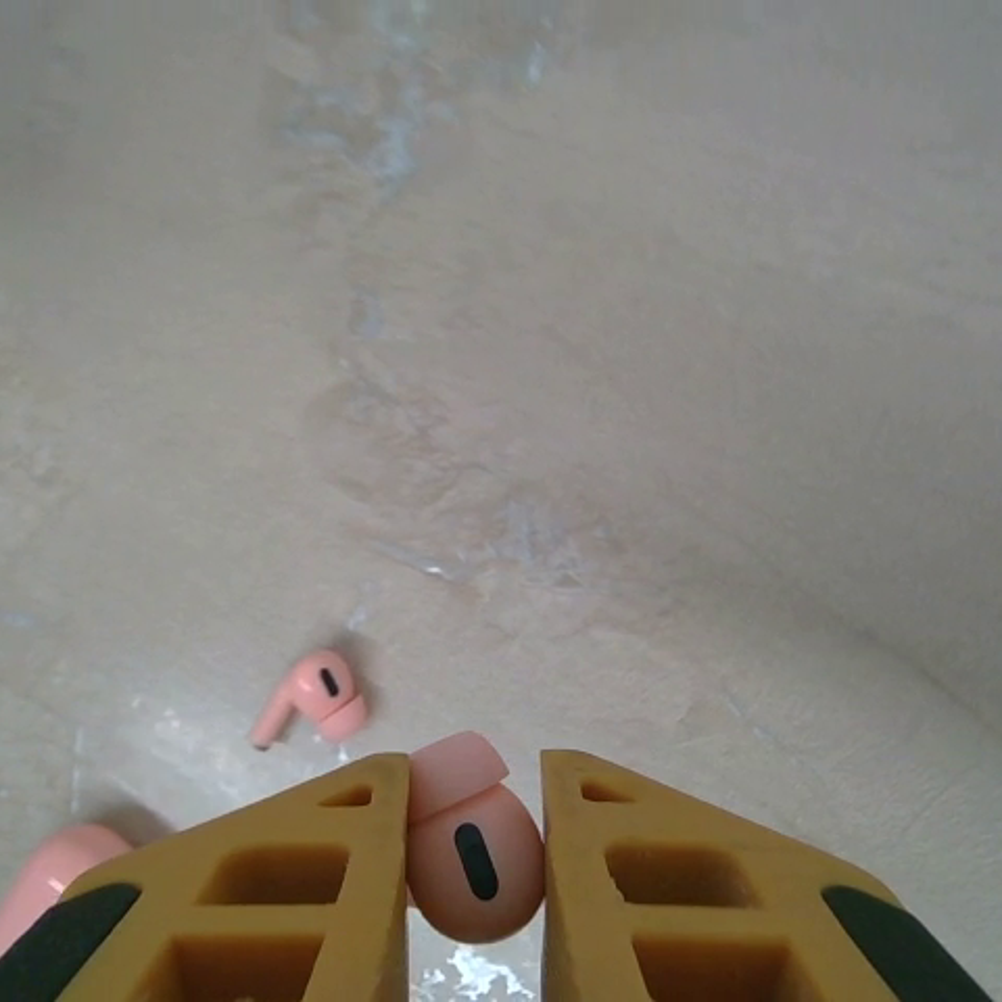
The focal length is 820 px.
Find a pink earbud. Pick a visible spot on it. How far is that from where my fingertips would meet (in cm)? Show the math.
Where the fingertips would meet: at (481, 792), depth ≈ 9.4 cm
Pink earbud: at (472, 859), depth ≈ 8.3 cm
Ahead = object depth - fingertip depth = 8.3 - 9.4 = -1.1 cm
Right of the fingertips ≈ -0.1 cm
Down from the fingertips ≈ 0.3 cm
Straight-line distance = sqrt(ahead^2 + right^2 + down^2) = sqrt((-1.1)^2 + (-0.1)^2 + 0.3^2) = 1.1 cm
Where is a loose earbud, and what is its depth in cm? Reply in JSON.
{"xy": [312, 696], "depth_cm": 19.5}
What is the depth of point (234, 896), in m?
0.071
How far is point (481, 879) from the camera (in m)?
0.083
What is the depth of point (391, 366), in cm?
21.3
